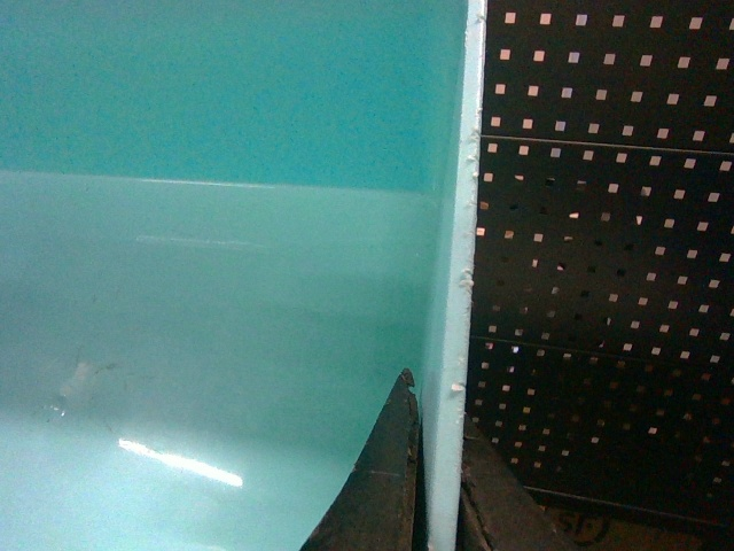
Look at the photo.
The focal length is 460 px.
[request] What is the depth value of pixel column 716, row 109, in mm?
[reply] 482 mm.
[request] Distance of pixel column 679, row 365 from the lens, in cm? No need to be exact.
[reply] 64 cm.
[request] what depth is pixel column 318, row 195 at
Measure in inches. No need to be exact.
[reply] 8 in.
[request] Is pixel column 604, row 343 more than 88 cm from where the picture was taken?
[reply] No.
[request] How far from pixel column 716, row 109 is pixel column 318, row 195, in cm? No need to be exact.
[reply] 50 cm.
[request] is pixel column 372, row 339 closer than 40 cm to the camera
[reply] Yes.
